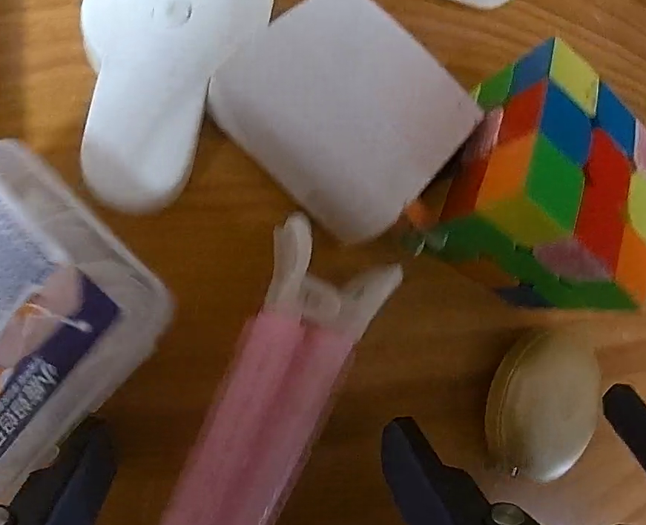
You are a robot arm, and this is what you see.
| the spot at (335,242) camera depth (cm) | 13.5 |
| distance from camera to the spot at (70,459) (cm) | 8.0 |
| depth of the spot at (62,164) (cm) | 11.4 |
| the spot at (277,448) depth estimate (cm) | 10.3 |
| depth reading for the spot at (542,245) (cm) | 10.3 |
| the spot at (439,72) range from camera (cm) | 11.7 |
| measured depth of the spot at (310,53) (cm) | 10.7 |
